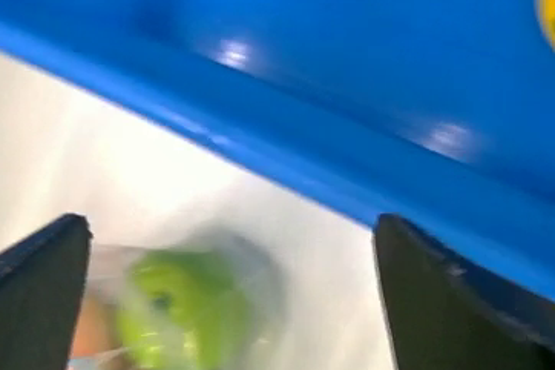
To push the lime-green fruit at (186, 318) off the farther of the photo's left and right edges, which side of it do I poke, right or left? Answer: Left.
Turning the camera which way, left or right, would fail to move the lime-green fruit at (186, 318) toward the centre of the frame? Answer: Right.
